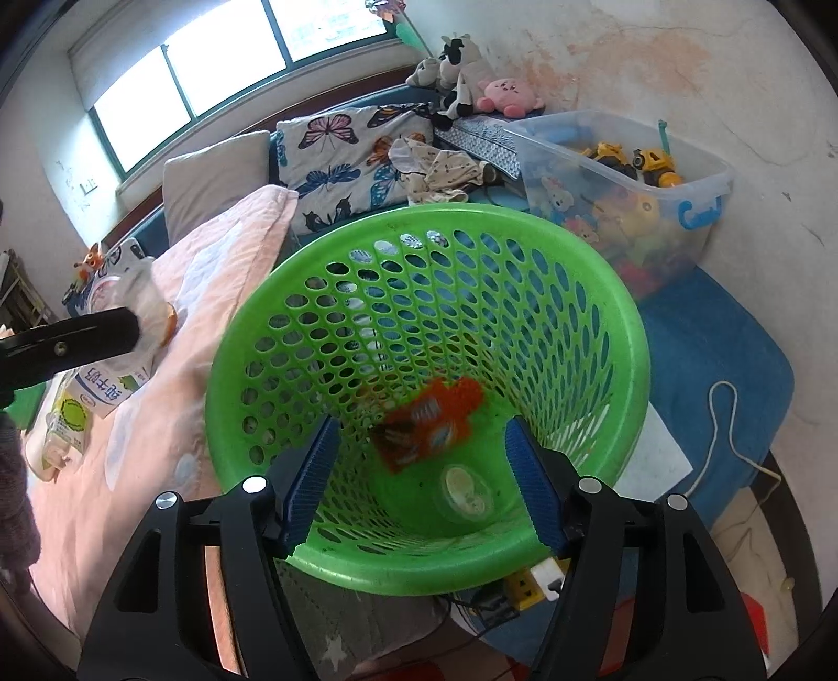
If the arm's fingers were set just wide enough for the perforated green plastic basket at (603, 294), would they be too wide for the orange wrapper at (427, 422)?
yes
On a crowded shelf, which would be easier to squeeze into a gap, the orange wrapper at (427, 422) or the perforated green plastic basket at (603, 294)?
the orange wrapper
